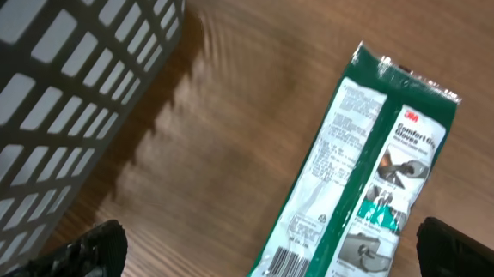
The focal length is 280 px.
Seen from the wrist camera, if the gripper carried a box over to the green package, which way would the gripper move, right or left?

Right.

If a hook dragged the green package horizontally until it lined up with the picture's centre, would it move left or right?

Left.

